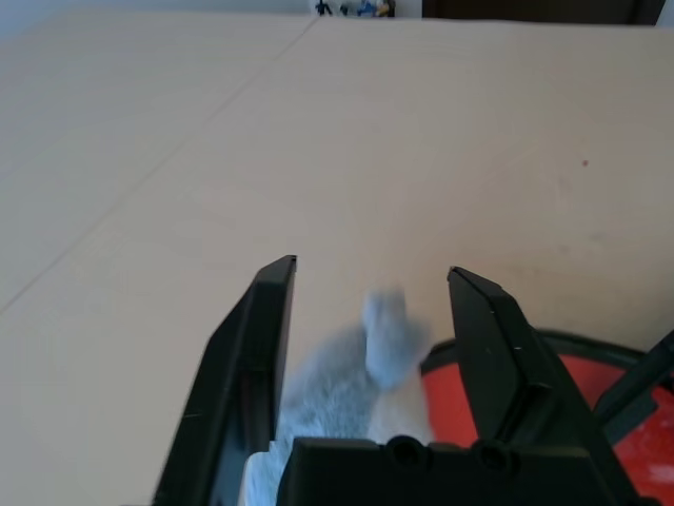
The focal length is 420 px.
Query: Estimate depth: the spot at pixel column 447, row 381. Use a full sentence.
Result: Along the camera's viewing axis, the spot at pixel column 447, row 381 is 0.231 metres out.
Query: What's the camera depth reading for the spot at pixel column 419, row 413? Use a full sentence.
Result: The spot at pixel column 419, row 413 sits 0.229 metres from the camera.
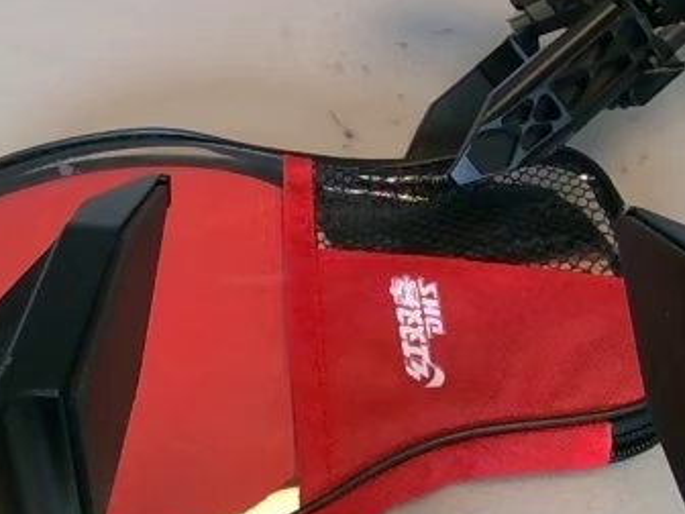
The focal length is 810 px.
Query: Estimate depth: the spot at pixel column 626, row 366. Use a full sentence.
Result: Along the camera's viewing axis, the spot at pixel column 626, row 366 is 0.270 metres out.
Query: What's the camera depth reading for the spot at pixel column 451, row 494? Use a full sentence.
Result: The spot at pixel column 451, row 494 sits 0.254 metres from the camera.
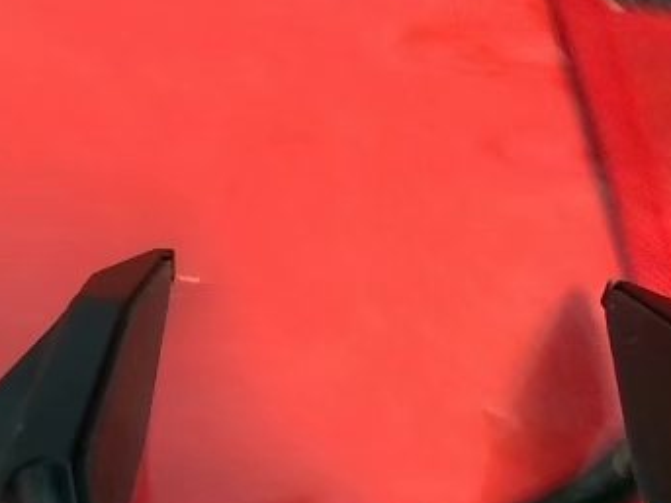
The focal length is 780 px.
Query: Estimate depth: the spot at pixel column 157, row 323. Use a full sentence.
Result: Along the camera's viewing axis, the spot at pixel column 157, row 323 is 0.115 metres out.
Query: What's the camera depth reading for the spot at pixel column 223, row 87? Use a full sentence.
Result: The spot at pixel column 223, row 87 sits 0.156 metres from the camera.
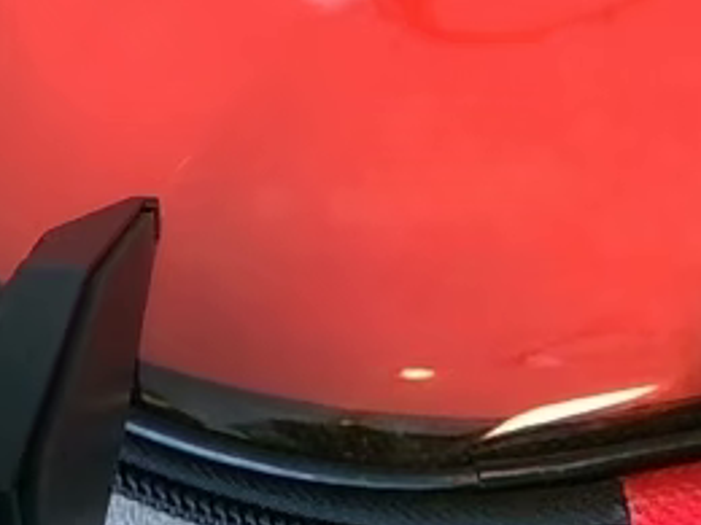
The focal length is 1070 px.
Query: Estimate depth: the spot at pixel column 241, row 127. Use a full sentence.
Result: Along the camera's viewing axis, the spot at pixel column 241, row 127 is 0.145 metres out.
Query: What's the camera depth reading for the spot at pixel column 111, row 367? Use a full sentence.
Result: The spot at pixel column 111, row 367 sits 0.107 metres from the camera.
